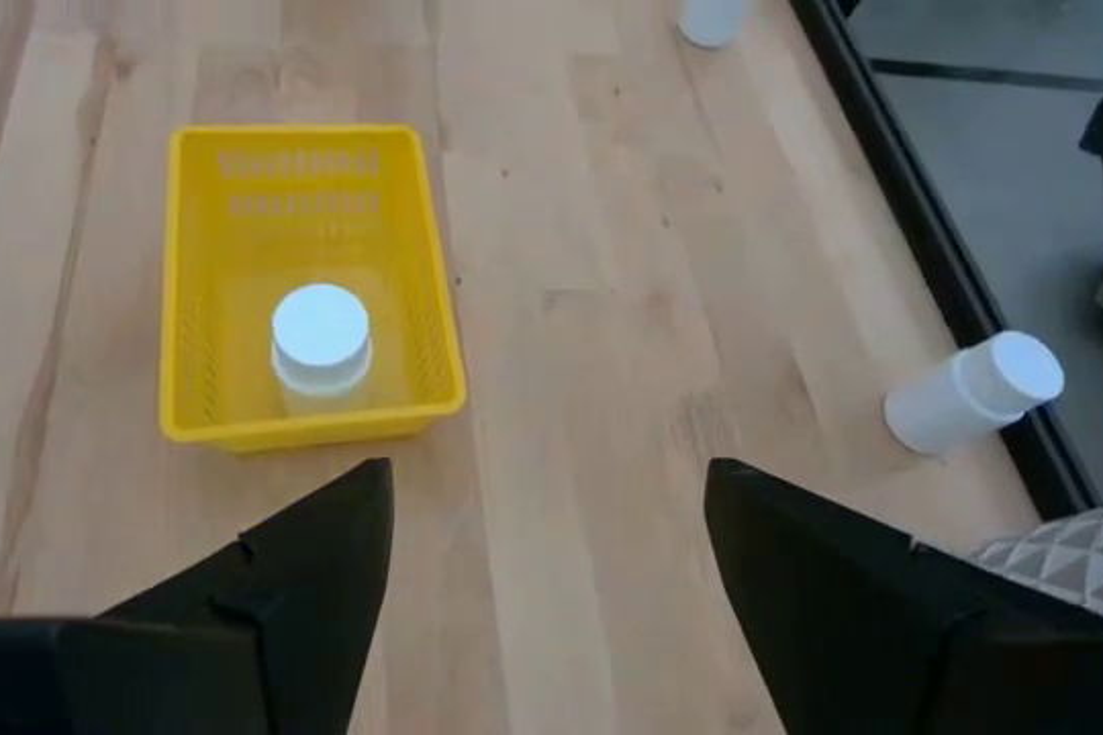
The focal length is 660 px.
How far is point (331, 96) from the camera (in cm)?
39.8
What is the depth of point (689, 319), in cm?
36.9
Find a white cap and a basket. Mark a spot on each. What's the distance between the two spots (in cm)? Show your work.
White cap: pixel (1014, 374), depth: about 30.0 cm
Basket: pixel (301, 211), depth: about 33.5 cm
Difference across the image: about 34.5 cm
Depth difference = 33.5 - 30.0 = 3.5 cm
Straight-line distance = sqrt(difference across the image^2 + depth difference^2) = sqrt(34.5^2 + 3.5^2) = 34.7 cm
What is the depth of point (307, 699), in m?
0.070
